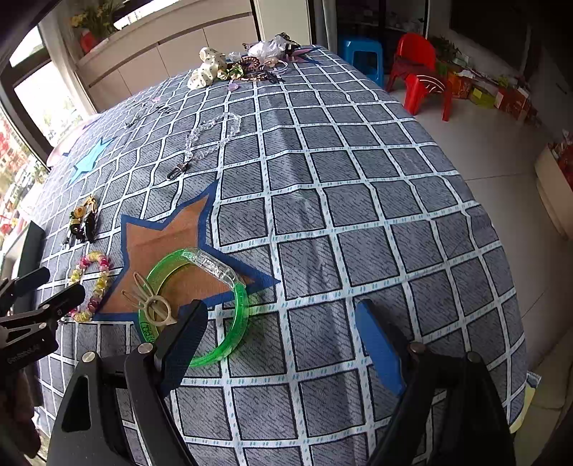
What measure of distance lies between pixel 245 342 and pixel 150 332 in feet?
0.203

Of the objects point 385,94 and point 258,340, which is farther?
point 385,94

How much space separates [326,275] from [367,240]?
0.122 feet

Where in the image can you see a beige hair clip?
[150, 303]

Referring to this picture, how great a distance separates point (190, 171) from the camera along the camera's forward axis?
190 millimetres

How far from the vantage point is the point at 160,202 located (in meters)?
0.173

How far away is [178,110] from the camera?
265 millimetres

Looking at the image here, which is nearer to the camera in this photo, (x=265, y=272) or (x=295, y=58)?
(x=265, y=272)

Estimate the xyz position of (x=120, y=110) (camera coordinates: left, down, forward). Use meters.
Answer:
(0.396, -0.332, 0.358)

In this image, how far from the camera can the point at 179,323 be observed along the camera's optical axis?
8.5 centimetres

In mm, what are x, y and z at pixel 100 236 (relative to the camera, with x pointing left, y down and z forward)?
(184, -9, 169)

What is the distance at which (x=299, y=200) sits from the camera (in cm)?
15.6

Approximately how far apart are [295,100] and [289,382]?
28.1cm

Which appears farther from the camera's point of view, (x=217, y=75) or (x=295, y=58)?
(x=295, y=58)

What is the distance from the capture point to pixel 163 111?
0.275 m

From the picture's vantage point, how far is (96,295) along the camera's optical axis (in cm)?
13.3

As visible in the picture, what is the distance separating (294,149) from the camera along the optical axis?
183 mm

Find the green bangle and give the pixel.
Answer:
(240, 313)

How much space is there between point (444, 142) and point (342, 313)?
141.5cm
